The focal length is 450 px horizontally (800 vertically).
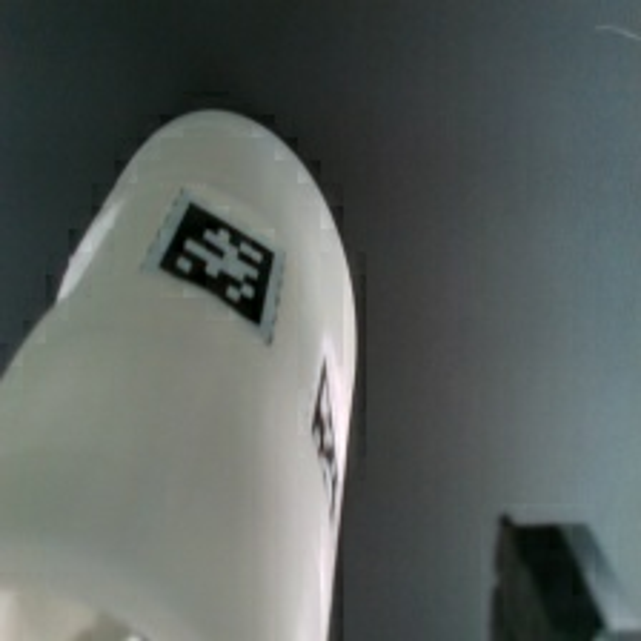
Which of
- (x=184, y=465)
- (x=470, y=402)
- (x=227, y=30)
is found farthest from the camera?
(x=470, y=402)

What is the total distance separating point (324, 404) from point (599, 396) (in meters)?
0.112

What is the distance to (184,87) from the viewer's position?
0.458 ft

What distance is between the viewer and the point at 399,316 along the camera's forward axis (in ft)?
0.505

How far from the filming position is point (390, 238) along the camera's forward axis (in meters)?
0.149

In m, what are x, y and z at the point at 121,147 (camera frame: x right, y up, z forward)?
(-0.064, 0.030, 0.143)

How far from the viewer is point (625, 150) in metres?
0.143

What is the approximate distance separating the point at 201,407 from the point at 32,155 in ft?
0.361

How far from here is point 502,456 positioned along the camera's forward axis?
0.538ft

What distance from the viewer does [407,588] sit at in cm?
17.5

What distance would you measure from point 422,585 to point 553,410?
0.061m

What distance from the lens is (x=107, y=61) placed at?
5.44 inches

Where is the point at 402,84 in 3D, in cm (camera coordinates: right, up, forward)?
(2.4, 4.0, 13.9)

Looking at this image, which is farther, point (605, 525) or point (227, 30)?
point (605, 525)

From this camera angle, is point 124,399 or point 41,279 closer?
point 124,399

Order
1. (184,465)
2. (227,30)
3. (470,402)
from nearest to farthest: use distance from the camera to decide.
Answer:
(184,465), (227,30), (470,402)

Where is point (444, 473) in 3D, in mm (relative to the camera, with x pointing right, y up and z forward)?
(44, -33, 166)

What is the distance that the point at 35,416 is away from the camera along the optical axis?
64 mm

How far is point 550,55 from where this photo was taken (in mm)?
137

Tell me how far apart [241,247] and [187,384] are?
0.022 m

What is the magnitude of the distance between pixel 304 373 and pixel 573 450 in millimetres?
119
